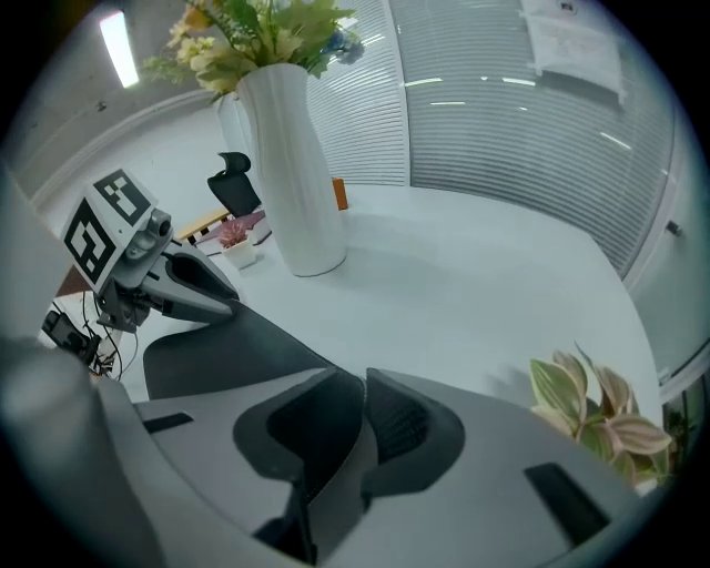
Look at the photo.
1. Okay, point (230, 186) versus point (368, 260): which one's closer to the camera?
point (368, 260)
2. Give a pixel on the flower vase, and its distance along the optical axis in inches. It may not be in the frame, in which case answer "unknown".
(294, 166), 6 inches
